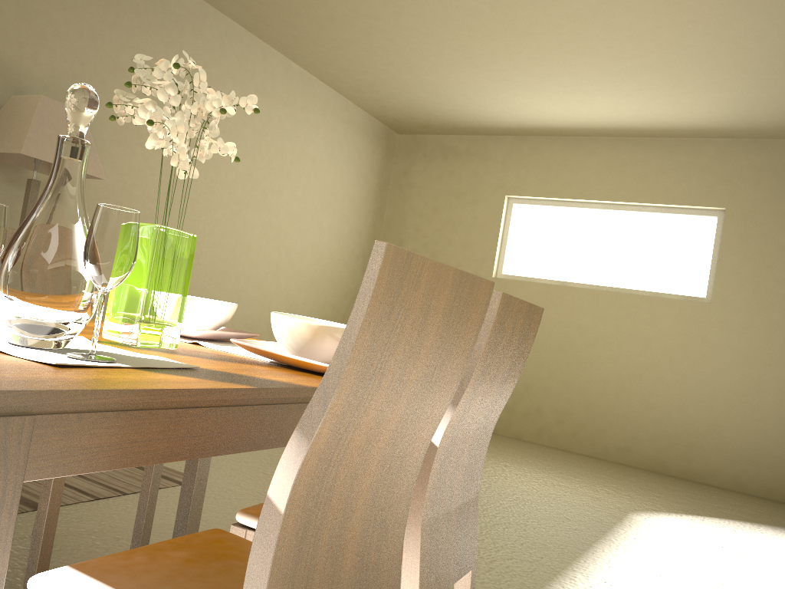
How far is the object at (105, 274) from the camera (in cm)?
103.4
